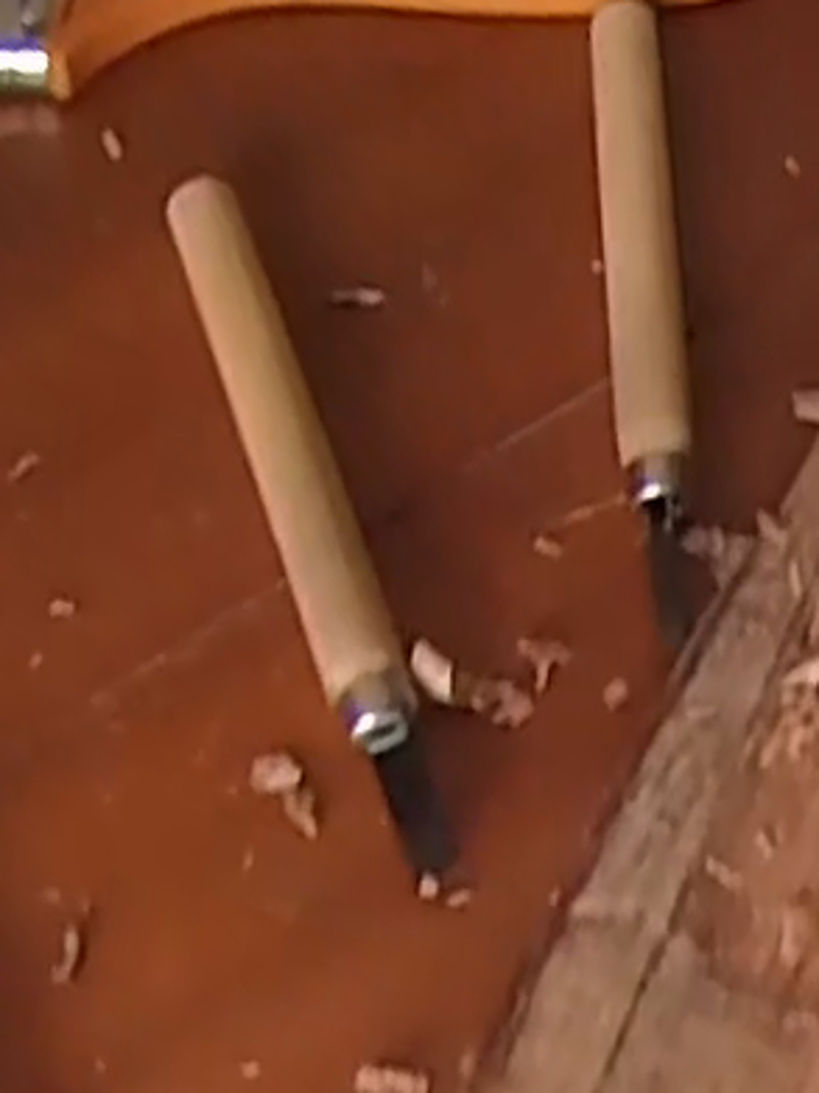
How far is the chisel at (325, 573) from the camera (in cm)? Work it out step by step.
Edges: (188, 179), (441, 887)
Actual size ≈ 11.1 cm
Size in the image = sqrt((441 - 188)^2 + (887 - 179)^2) = 752 px
Focal length ≈ 1730 px
Distance = focal length * actual size / size in the image = 1730 * 11.1 / 752 = 25.5 cm
